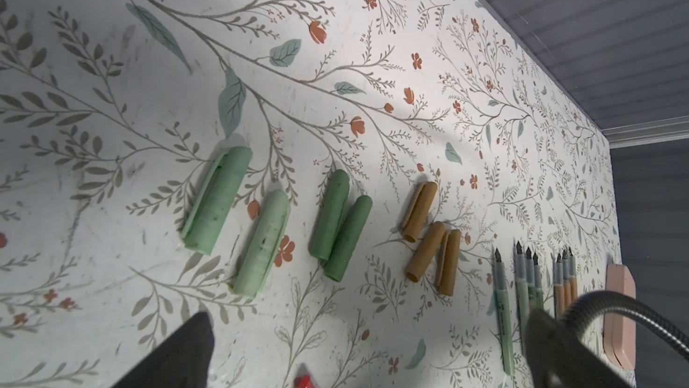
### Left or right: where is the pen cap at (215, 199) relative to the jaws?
left

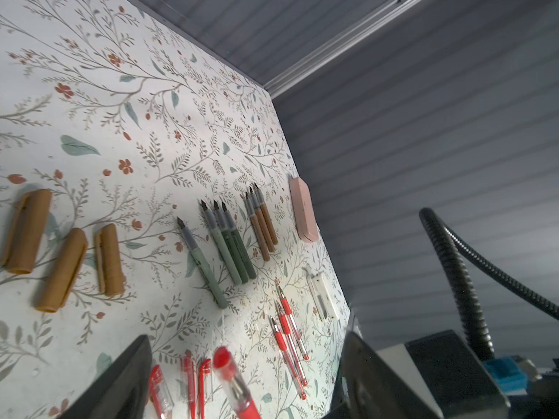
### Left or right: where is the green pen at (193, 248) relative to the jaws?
left

